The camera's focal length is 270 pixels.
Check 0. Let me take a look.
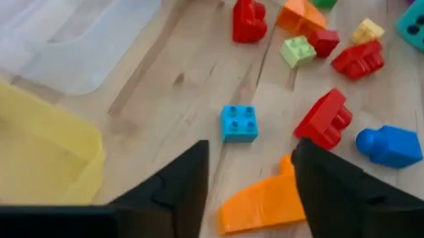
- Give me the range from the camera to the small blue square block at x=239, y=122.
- 25.8 cm
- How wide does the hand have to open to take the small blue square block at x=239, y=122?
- 3.5 cm
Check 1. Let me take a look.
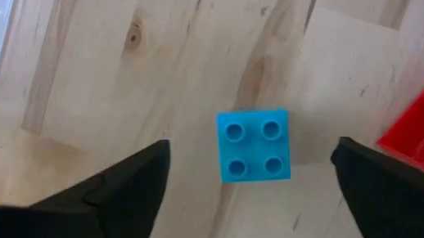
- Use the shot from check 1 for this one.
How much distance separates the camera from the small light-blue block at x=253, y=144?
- 11.9 cm
